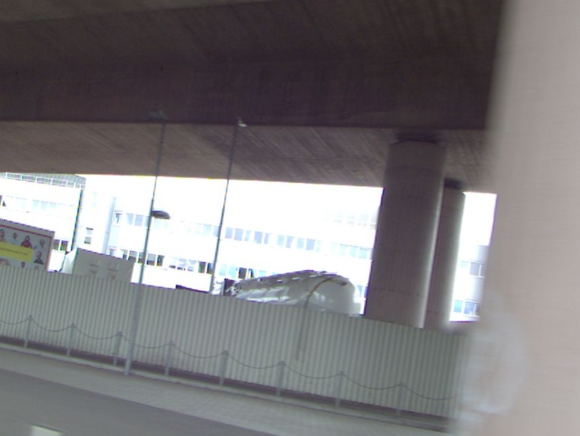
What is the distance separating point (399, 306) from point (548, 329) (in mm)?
20165

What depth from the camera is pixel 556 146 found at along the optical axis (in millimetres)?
3562

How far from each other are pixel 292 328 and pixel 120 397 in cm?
1018

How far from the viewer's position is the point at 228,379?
21871 mm

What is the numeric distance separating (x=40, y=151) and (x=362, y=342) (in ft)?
70.0

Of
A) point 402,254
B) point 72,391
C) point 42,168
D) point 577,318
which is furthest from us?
point 42,168

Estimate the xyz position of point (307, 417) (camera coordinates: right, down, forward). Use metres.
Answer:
(0.39, 4.11, 14.96)

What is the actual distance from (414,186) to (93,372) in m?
12.3

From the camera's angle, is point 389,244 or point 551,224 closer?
point 551,224

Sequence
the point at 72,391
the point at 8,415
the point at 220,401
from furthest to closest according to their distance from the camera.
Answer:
the point at 220,401 > the point at 72,391 > the point at 8,415

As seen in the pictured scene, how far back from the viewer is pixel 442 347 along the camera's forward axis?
22384 mm

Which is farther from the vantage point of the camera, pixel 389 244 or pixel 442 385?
pixel 389 244

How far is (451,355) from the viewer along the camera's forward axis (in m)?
22.5

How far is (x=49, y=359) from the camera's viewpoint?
18.2 metres

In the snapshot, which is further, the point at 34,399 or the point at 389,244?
the point at 389,244

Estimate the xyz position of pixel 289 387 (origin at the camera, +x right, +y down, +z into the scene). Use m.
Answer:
(-0.01, 5.10, 21.77)

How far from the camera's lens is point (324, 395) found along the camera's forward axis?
21.7 meters

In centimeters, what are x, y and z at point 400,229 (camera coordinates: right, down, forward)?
(354, 41, 2373)

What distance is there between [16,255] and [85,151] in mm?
8278

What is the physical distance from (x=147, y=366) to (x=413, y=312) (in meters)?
8.76

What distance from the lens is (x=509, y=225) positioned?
3734mm

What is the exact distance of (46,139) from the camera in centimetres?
3332

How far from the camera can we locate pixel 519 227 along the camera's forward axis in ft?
11.9
